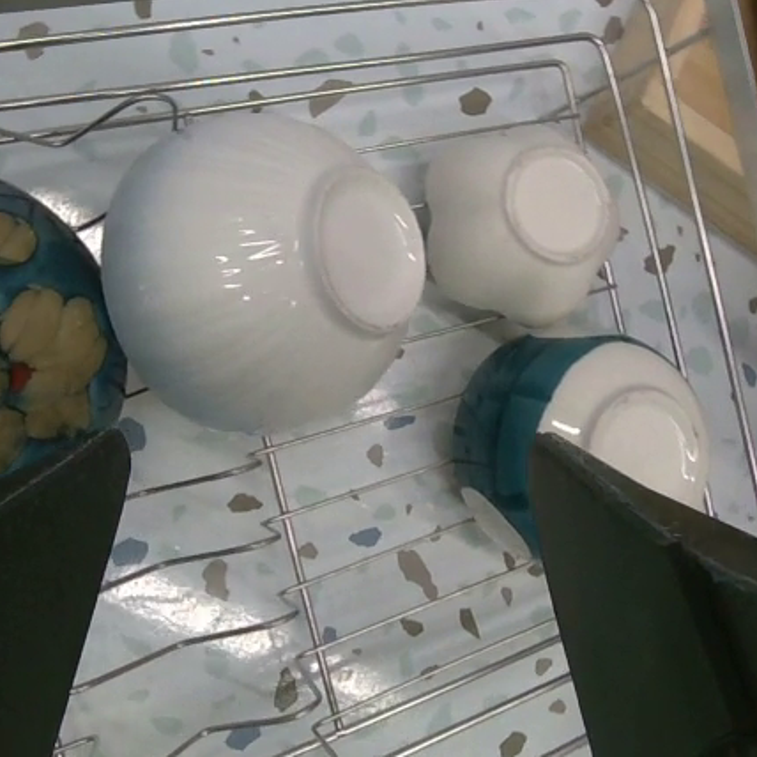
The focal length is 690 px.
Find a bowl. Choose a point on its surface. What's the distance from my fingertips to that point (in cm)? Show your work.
Where the fingertips would meet: at (325, 452), depth ≈ 14.8 cm
Bowl: at (264, 262), depth ≈ 20.2 cm
Forward = object depth - fingertip depth = 20.2 - 14.8 = 5.4 cm
Right of the fingertips ≈ -2.1 cm
Down from the fingertips ≈ -4.6 cm
Distance = sqrt(forward^2 + right^2 + down^2) = sqrt(5.4^2 + (-2.1)^2 + (-4.6)^2) = 7.4 cm
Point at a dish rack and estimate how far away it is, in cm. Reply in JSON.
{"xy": [342, 704], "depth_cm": 32.6}
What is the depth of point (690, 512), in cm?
10.0
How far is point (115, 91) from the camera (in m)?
0.31
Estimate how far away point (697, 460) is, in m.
0.28
